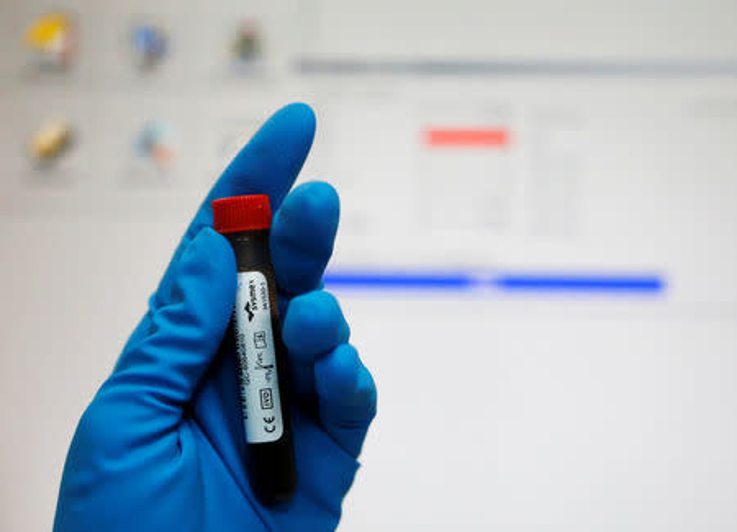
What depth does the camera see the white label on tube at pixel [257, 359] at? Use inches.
Roughly 7.6 inches
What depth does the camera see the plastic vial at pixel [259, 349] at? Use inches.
Roughly 7.7 inches
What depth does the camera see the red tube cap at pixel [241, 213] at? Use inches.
Roughly 7.7 inches
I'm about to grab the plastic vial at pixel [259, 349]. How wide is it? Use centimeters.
Roughly 1.2 centimeters
